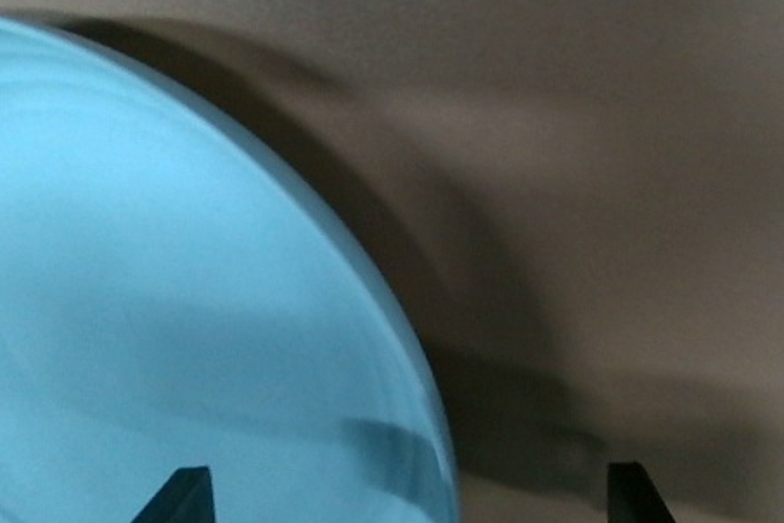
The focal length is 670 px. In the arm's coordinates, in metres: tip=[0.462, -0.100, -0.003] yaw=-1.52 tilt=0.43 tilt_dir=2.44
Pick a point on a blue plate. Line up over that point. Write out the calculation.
Blue plate: pixel (125, 331)
Spot straight below the gripper: (413, 473)
Offset right in the image ≈ -0.082 m
Offset up in the image ≈ 0.025 m
Image right, in the arm's axes = (cos(yaw), sin(yaw)) = (cos(-1.52), sin(-1.52)) = (0.051, -0.999)
Image up, in the arm's axes = (-sin(yaw), cos(yaw)) = (0.999, 0.051)
Move = offset right * image right + offset up * image up = -0.082 * (0.051, -0.999) + 0.025 * (0.999, 0.051) = (0.021, 0.083) m
New position = tip + move = (0.462, -0.100) + (0.021, 0.083) = (0.483, -0.017) m
Distance to move = sqrt(0.021^2 + 0.083^2) = 0.086 m
Lined up before moving (within 0.02 m)? 0.086 >= 0.02, so no
